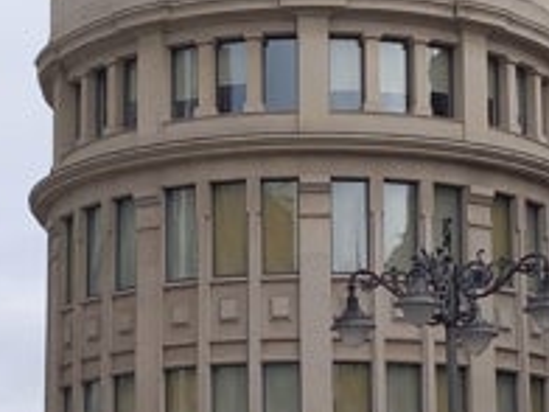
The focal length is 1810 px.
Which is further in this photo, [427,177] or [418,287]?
[427,177]

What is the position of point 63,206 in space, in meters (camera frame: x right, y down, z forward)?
(-4.51, 0.00, 39.03)

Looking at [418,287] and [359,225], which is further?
[359,225]

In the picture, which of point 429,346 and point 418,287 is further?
point 429,346

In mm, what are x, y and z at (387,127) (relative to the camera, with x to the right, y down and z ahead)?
(2238, -1546, 35633)

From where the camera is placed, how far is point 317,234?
35221 mm

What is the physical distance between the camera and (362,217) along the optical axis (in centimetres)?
3565

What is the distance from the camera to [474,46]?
3707 centimetres

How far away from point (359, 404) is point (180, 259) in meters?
4.71

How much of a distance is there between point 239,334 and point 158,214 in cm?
309

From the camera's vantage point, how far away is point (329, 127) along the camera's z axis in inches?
1392

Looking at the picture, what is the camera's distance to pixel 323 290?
3488cm

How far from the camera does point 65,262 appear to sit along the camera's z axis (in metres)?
39.0

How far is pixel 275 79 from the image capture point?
3621 cm

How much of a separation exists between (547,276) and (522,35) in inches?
585

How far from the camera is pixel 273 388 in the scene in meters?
34.9

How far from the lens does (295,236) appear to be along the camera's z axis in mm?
35369

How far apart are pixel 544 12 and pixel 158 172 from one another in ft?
30.8

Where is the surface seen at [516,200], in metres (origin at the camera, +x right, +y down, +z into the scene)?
(5.02, -0.12, 37.30)

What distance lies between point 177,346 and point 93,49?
685 centimetres

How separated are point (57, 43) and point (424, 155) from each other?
8.71m
